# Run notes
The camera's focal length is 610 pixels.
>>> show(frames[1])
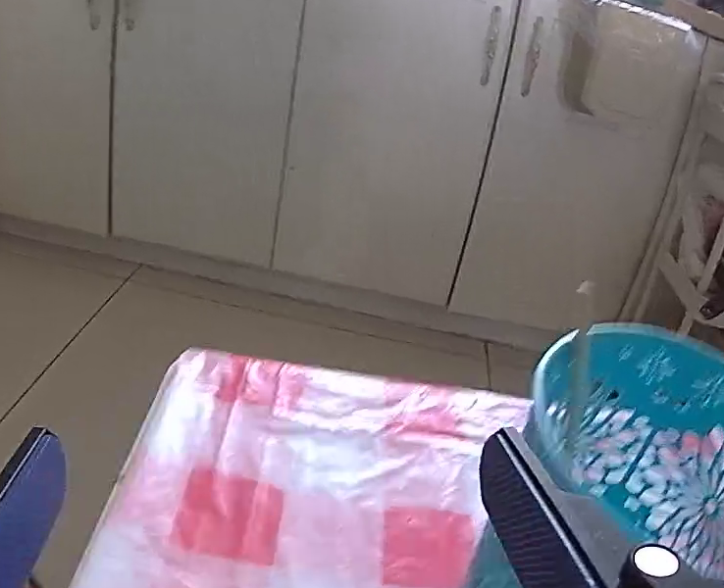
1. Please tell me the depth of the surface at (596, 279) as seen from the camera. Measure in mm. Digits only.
1166
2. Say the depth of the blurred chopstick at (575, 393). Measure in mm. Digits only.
209
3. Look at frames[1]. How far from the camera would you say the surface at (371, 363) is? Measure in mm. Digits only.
1161
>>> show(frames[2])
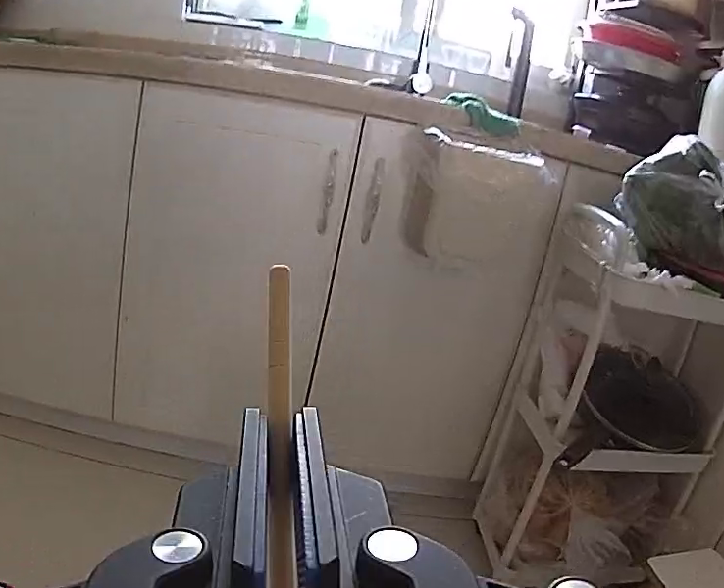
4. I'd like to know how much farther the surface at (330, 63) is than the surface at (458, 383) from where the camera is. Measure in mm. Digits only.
295
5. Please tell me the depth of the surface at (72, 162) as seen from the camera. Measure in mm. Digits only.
937
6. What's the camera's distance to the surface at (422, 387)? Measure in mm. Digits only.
1125
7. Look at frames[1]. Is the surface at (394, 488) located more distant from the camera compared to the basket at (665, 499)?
yes
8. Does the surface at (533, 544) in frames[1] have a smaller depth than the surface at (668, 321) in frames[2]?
yes
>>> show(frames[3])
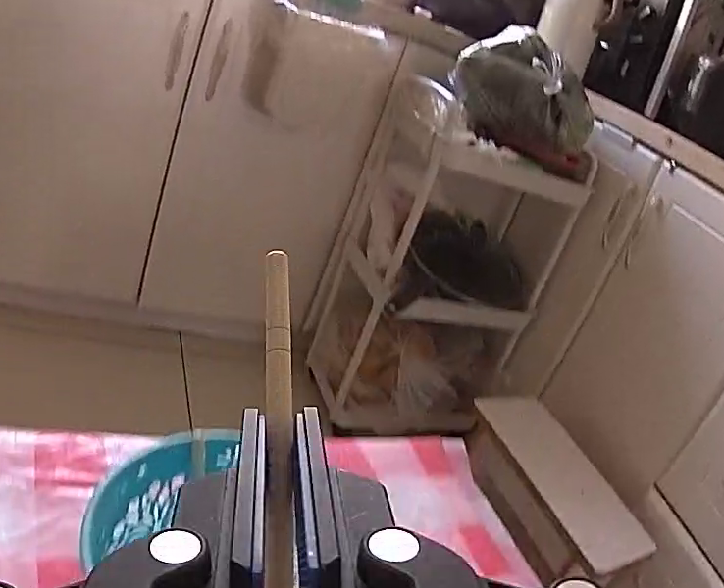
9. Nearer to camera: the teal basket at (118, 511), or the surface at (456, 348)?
teal basket at (118, 511)
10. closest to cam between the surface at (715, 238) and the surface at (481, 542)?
surface at (481, 542)
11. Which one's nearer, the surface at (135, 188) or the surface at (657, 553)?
surface at (657, 553)
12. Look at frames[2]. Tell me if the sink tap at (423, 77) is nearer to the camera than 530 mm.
no
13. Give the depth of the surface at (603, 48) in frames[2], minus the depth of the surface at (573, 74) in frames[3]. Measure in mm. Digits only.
227
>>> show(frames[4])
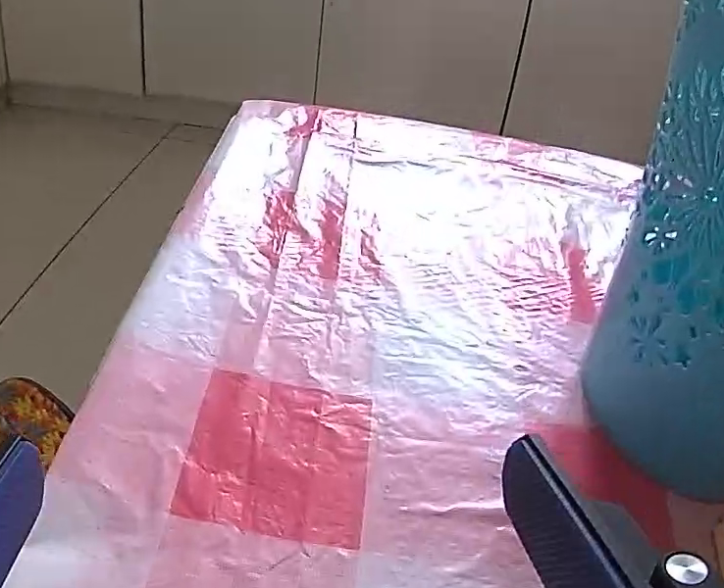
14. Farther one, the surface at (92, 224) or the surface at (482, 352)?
surface at (92, 224)
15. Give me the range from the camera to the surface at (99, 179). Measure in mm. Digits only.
1042
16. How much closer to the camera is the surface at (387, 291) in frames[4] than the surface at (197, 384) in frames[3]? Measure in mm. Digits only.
926
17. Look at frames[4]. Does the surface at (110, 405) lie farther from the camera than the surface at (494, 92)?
no
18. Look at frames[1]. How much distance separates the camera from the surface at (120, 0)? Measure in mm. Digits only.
981
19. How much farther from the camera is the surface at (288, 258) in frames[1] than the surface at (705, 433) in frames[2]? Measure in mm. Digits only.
254
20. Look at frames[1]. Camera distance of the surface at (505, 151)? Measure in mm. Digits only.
1062
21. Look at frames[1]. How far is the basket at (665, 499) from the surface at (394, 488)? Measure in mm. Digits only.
157
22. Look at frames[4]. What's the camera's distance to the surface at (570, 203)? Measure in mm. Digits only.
326
